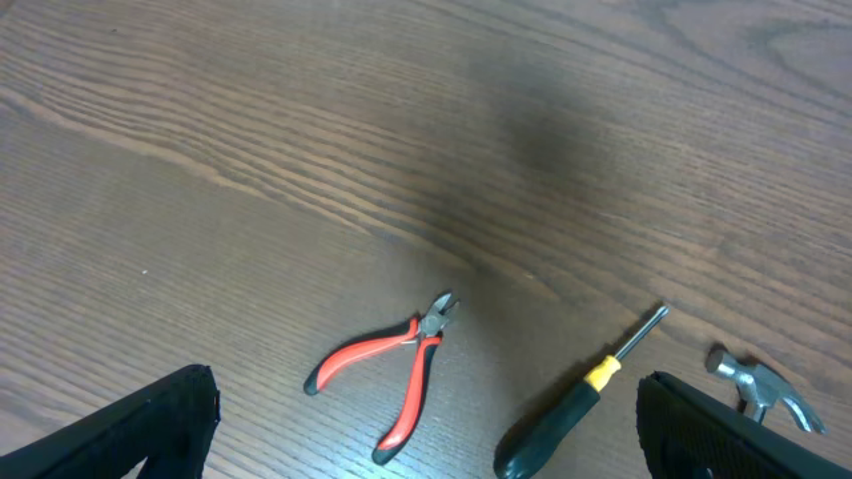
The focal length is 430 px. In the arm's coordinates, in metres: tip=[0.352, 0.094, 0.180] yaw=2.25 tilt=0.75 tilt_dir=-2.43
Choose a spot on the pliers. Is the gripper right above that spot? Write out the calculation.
Pliers: pixel (421, 331)
Spot straight below the gripper: (434, 378)
Error right in the picture ≈ -0.009 m
Error up in the picture ≈ 0.028 m
Picture right, in the arm's axes = (cos(yaw), sin(yaw)) = (cos(2.25), sin(2.25)) = (-0.628, 0.778)
Picture up, in the arm's axes = (-sin(yaw), cos(yaw)) = (-0.778, -0.628)
Move = error right * picture right + error up * picture up = -0.009 * (-0.628, 0.778) + 0.028 * (-0.778, -0.628) = (-0.016, -0.025) m
Goal = tip + move = (0.352, 0.094) + (-0.016, -0.025) = (0.336, 0.069) m
Length of the move = sqrt((-0.016)^2 + (-0.025)^2) = 0.030 m
Lined up (within 0.02 m)? 0.030 >= 0.02, so no
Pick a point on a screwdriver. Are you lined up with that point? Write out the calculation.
Screwdriver: pixel (522, 457)
Spot straight below the gripper: (434, 378)
Error right in the picture ≈ 0.052 m
Error up in the picture ≈ -0.044 m
Picture right, in the arm's axes = (cos(yaw), sin(yaw)) = (cos(2.25), sin(2.25)) = (-0.628, 0.778)
Picture up, in the arm's axes = (-sin(yaw), cos(yaw)) = (-0.778, -0.628)
Move = error right * picture right + error up * picture up = 0.052 * (-0.628, 0.778) + (-0.044) * (-0.778, -0.628) = (0.002, 0.068) m
Goal = tip + move = (0.352, 0.094) + (0.002, 0.068) = (0.354, 0.162) m
Length of the move = sqrt(0.002^2 + 0.068^2) = 0.068 m
Lined up (within 0.02 m)? 0.068 >= 0.02, so no
